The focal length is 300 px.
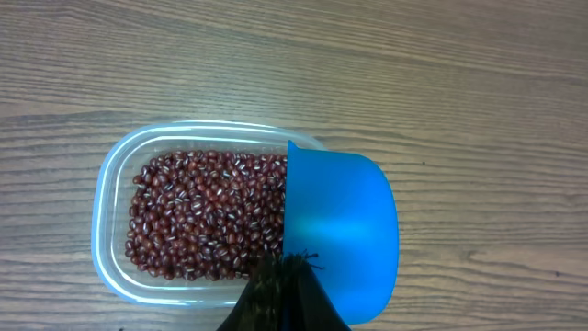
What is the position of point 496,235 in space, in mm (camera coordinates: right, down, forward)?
(216, 76, 311)

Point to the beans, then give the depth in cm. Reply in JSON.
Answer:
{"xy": [202, 211], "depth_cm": 21.0}

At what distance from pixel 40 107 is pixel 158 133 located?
5.35 inches

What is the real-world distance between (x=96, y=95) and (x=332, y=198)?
0.246 meters

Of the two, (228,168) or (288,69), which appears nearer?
(228,168)

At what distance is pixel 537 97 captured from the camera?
0.346 meters

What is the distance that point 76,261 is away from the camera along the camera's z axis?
23.4cm

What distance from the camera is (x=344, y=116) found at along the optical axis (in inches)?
11.59

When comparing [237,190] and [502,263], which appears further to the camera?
[502,263]

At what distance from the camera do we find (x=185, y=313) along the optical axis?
0.800 ft

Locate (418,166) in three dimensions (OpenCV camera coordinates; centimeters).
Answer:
(12.9, 0.3, 30.4)

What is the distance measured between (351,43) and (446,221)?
206 millimetres

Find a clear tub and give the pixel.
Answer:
[110,184]

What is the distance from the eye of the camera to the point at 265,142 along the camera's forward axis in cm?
21.3

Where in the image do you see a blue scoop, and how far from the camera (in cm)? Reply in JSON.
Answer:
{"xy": [340, 230], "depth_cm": 9.6}

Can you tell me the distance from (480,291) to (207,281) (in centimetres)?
27.1

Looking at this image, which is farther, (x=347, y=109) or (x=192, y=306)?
(x=347, y=109)

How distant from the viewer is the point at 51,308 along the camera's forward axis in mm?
227

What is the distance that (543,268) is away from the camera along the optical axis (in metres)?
0.317

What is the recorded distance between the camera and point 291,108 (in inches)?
11.21
